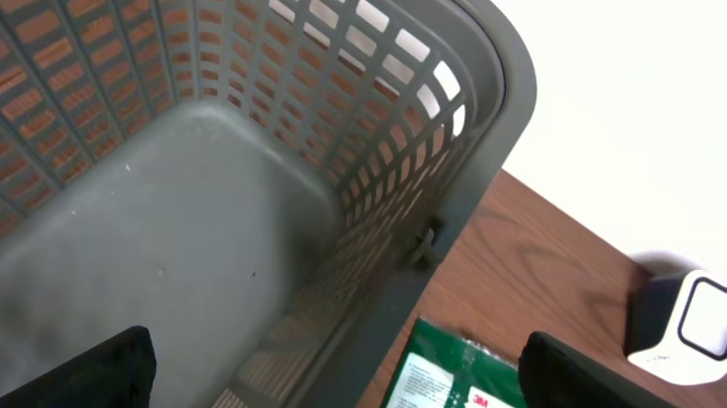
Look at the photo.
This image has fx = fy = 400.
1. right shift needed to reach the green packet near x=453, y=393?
yes
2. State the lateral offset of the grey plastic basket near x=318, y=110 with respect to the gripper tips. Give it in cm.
left: 2.0 centimeters
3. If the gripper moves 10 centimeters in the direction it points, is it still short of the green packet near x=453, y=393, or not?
yes
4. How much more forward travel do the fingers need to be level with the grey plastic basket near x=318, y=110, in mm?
approx. 310 millimeters
